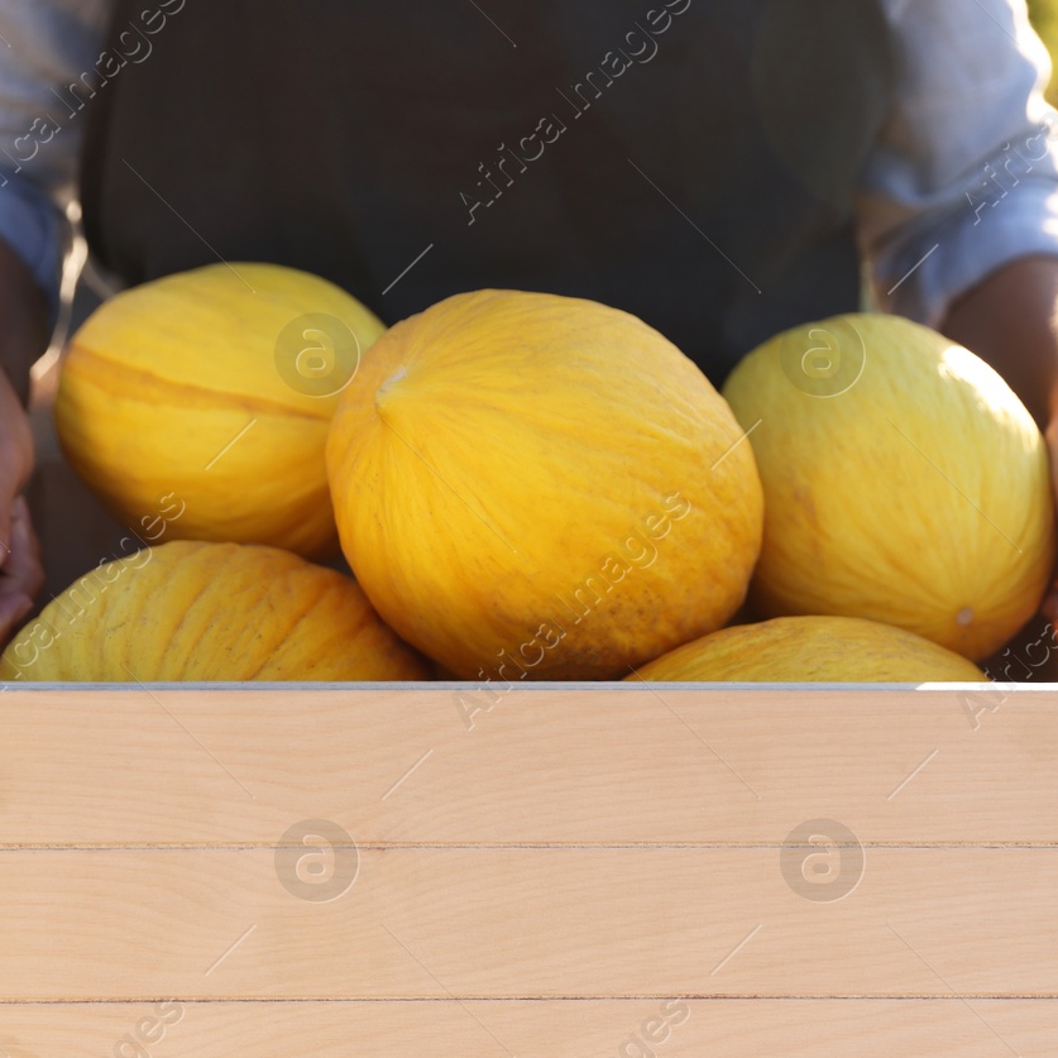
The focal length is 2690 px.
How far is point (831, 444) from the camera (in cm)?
104.7
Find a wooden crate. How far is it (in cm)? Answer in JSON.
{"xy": [545, 912], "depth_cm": 92.1}
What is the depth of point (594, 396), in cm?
97.6
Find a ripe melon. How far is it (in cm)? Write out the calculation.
Pixel: (540, 489)
Edge pixels: (338, 408), (751, 570)
Size in the image = √((751 - 338)² + (570 - 408)²) = 444 px
Real size ≈ 16.2 cm
Depth = focal length × real size / size in the image = 2690 × 16.2 / 444 = 98.1 cm
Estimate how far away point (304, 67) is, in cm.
120.1
